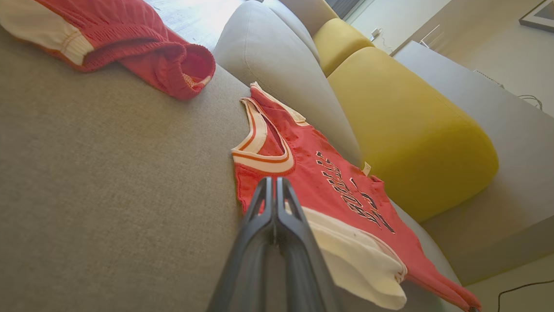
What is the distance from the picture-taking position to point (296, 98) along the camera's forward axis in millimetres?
674

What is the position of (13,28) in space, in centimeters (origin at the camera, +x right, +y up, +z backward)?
(-19.9, 9.6, -15.8)

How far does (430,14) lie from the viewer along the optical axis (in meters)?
1.559

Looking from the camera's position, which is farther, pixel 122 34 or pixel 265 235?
pixel 122 34

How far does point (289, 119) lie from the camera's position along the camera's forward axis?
395 millimetres

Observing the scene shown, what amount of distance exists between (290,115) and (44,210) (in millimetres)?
330

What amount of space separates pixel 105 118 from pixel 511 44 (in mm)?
1906

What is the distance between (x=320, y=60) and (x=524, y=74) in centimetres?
112.9

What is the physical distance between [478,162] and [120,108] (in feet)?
3.014

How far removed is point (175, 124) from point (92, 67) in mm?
83

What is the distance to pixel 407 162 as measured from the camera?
2.488 ft

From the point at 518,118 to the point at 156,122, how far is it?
1.161m

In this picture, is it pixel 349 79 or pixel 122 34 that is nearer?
pixel 122 34

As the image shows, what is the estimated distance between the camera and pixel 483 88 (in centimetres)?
99.8

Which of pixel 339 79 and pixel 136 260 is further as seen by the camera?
pixel 339 79

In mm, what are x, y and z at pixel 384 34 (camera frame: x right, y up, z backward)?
(872, 986, -1887)

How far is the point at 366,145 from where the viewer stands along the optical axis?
2.974 feet

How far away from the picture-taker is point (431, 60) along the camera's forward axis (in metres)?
1.350

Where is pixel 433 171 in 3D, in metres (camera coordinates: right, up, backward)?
(0.491, -0.048, -0.750)

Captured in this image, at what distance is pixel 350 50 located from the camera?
1574 millimetres

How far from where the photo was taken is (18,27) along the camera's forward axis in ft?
0.522

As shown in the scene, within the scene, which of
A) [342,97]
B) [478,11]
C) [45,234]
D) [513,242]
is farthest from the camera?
[478,11]

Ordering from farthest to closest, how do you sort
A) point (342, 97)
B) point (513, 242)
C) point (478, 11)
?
1. point (478, 11)
2. point (342, 97)
3. point (513, 242)
